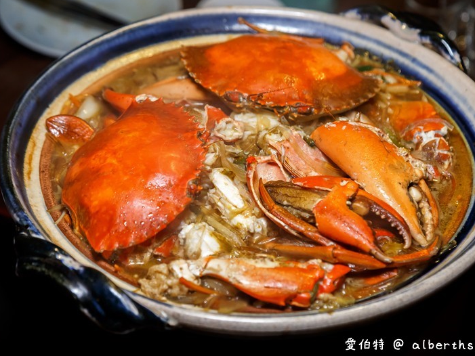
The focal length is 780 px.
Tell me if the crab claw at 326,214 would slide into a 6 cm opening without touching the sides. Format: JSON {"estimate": true}
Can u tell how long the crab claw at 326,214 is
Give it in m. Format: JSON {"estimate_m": 0.104}
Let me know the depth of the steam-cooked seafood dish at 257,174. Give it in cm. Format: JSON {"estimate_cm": 49.6}
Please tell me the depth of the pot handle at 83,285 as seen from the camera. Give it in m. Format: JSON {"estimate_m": 0.425}
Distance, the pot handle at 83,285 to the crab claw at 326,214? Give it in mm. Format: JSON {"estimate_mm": 146}
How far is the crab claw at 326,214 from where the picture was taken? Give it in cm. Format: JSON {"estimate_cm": 46.3}
